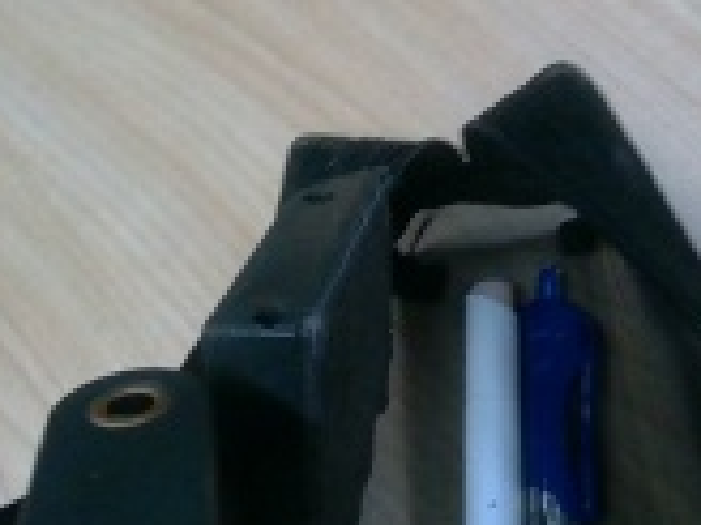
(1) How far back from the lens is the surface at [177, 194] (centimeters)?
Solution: Roughly 27.1 cm from the viewpoint.
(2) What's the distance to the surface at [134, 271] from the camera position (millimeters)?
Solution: Close to 263 mm.
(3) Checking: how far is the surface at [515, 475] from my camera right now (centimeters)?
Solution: That's 19.7 cm.
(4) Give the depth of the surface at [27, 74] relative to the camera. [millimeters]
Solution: I'd say 310 mm.
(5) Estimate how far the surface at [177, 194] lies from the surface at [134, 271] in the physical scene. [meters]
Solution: Around 0.024 m, point to point.
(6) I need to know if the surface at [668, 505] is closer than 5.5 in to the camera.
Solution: No.
